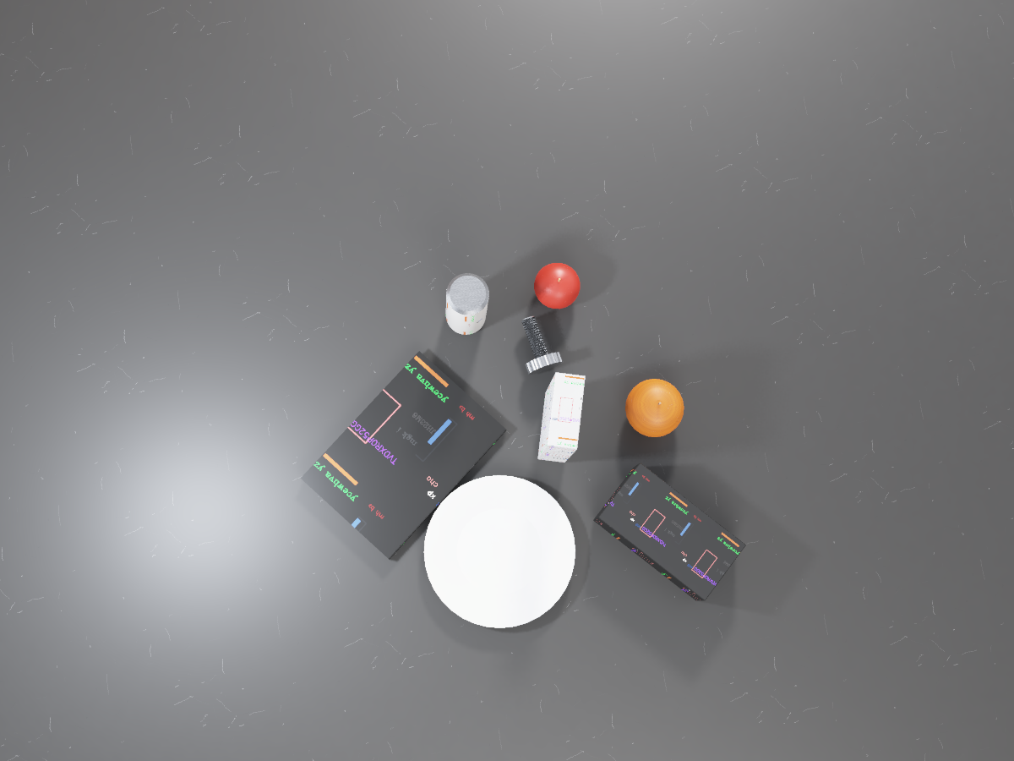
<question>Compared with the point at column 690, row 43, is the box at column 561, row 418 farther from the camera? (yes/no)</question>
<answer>No</answer>
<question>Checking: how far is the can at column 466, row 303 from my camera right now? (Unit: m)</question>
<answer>The depth is 1.65 metres.</answer>
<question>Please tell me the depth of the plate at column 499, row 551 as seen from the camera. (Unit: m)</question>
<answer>Maybe 1.74 metres.</answer>
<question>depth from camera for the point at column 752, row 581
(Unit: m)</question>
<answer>Maybe 1.75 metres.</answer>
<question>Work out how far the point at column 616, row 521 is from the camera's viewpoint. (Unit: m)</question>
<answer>Its depth is about 1.69 metres.</answer>
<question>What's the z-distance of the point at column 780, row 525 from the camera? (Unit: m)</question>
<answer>1.76 metres.</answer>
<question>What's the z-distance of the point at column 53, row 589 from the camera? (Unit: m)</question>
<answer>I'd say 1.71 metres.</answer>
